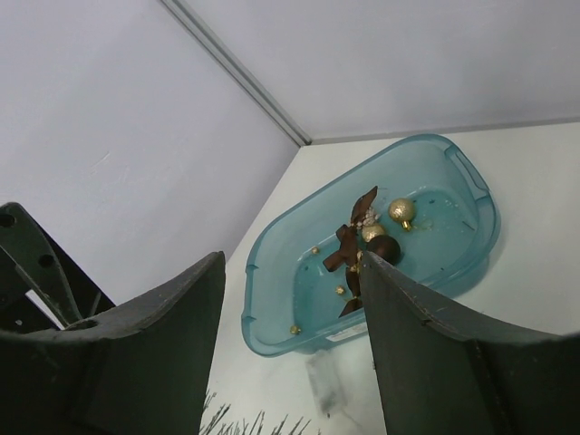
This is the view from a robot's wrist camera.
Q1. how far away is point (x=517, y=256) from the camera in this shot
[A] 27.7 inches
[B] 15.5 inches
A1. [B]

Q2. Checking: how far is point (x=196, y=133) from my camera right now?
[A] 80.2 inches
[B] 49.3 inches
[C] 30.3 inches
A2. [C]

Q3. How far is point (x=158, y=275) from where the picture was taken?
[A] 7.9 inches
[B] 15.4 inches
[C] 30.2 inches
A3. [C]

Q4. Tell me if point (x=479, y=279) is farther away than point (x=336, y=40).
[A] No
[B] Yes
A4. [A]

